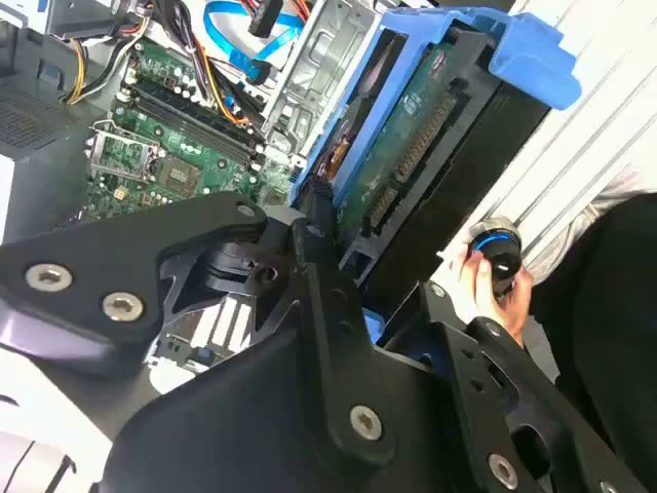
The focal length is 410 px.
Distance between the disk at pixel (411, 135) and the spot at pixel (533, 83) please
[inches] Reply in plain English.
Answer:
The distance from the disk at pixel (411, 135) to the spot at pixel (533, 83) is 1.3 inches.
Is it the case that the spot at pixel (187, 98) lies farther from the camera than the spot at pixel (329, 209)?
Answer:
yep
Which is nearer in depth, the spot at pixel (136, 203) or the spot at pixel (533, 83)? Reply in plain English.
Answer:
Between the spot at pixel (136, 203) and the spot at pixel (533, 83), the lens is nearest to the spot at pixel (533, 83).
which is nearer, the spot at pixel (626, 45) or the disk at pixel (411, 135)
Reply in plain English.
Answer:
The nearer to the camera, of the spot at pixel (626, 45) and the disk at pixel (411, 135), is the disk at pixel (411, 135).
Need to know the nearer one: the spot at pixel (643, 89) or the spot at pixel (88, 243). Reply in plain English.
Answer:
Checking the spot at pixel (643, 89) against the spot at pixel (88, 243), the one with less depth is the spot at pixel (88, 243).
